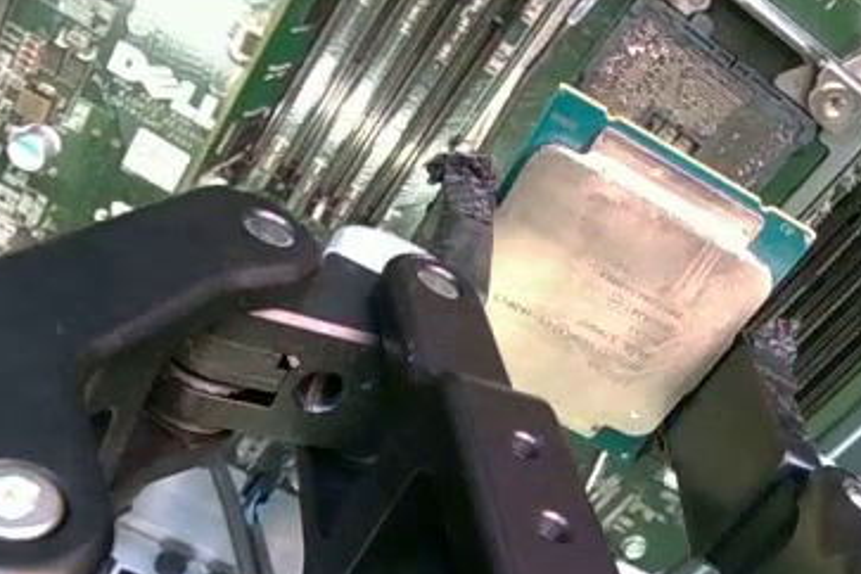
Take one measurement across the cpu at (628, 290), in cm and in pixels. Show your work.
Actual size ≈ 4.2 cm
Endpoints: (496, 211), (724, 348)
Size in the image = √((724 - 496)² + (348 - 211)²) = 266 px
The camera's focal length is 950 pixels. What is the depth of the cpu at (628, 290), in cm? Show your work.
Depth = focal length · actual size / size in the image = 950 · 4.2 / 266 = 15.0 cm
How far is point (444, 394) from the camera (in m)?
0.088
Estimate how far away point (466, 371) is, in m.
0.097
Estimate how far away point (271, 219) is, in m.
0.106
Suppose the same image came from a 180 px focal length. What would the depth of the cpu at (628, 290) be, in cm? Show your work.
Depth = focal length · actual size / size in the image = 180 · 4.2 / 266 = 2.8 cm
